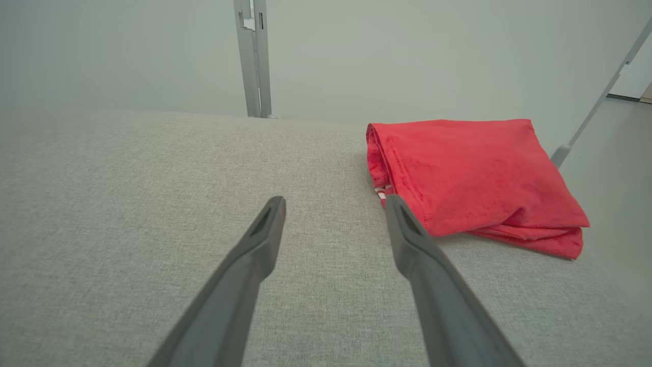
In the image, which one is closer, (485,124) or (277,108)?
(485,124)

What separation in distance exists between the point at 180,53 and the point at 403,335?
720mm

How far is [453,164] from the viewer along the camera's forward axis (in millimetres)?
249

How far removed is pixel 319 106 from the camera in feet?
2.229

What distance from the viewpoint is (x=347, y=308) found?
18.6 centimetres

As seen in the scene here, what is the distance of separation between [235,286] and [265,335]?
0.126 m

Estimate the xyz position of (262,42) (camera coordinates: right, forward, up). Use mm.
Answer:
(-146, 583, 330)

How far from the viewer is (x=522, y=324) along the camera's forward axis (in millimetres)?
190

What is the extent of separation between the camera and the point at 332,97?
2.175 feet

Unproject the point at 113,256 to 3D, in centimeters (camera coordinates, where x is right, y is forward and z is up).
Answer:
(-17.1, 19.7, -6.0)

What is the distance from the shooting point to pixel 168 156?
0.303 metres

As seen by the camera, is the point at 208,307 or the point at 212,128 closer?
the point at 208,307

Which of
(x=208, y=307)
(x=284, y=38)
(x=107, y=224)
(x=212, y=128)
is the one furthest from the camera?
(x=284, y=38)

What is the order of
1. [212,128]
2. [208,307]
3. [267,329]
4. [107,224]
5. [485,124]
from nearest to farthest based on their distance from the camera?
[208,307]
[267,329]
[107,224]
[485,124]
[212,128]

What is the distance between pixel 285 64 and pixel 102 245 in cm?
54.4

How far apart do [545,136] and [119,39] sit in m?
1.196

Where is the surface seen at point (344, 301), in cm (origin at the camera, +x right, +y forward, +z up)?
(1.5, 19.0, -9.0)

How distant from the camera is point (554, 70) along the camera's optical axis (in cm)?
60.3

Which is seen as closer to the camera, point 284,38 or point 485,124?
point 485,124

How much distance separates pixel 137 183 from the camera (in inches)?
10.30

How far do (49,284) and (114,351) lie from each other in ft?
0.273

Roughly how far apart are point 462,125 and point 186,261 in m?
0.323

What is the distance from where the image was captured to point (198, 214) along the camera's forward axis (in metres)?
0.238
